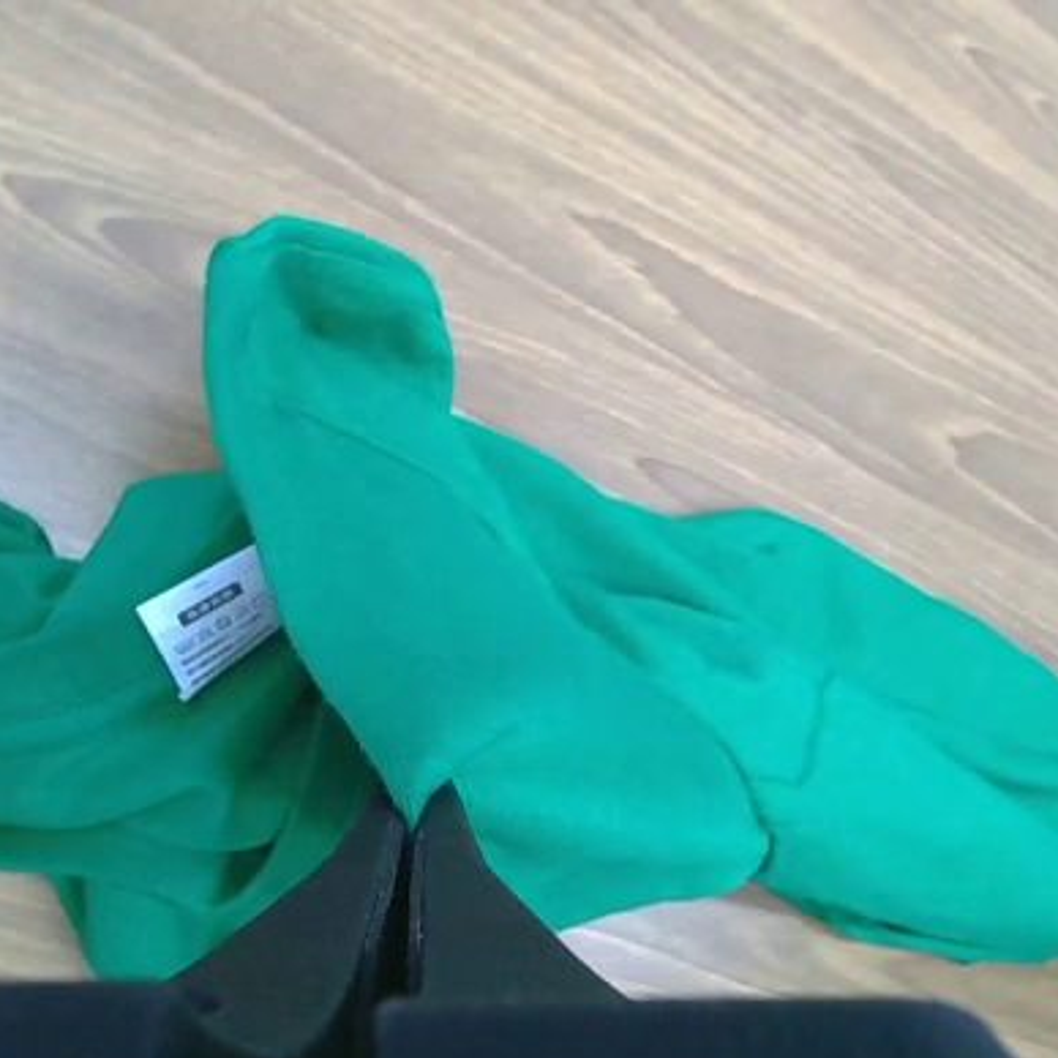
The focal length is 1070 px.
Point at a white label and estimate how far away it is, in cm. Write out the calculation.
Position in the image: (208, 620)
Edge pixels: (194, 578), (238, 659)
Apparent span = √((238 − 194)² + (659 − 578)²) = 92 px
Real span ≈ 2.4 cm
Depth = focal length × real span / apparent span = 1070 × 2.4 / 92 = 27.9 cm
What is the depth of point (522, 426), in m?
0.356
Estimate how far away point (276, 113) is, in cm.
32.6
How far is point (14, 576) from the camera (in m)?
0.279
